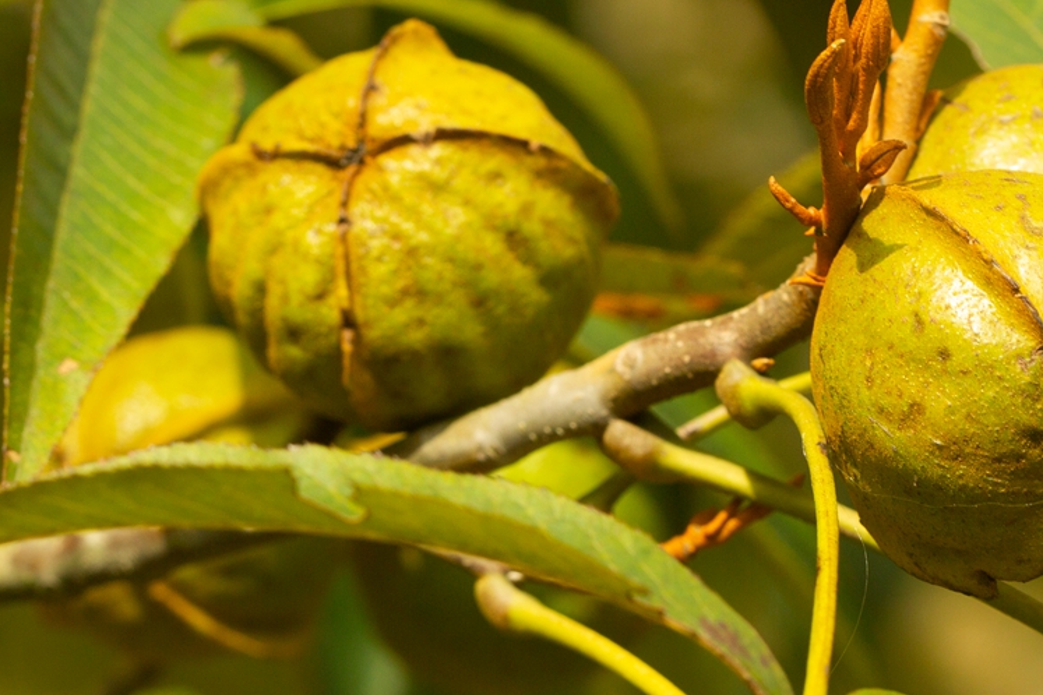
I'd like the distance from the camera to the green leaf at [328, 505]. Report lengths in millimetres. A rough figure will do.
231
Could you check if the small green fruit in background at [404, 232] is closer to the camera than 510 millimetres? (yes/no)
Yes
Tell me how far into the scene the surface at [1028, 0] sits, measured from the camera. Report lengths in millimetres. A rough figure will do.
321
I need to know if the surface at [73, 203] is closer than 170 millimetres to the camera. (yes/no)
No
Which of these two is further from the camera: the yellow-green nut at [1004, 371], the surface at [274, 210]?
surface at [274, 210]
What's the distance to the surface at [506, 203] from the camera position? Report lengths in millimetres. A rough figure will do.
281
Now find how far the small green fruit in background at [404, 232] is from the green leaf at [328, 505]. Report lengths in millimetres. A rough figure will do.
51
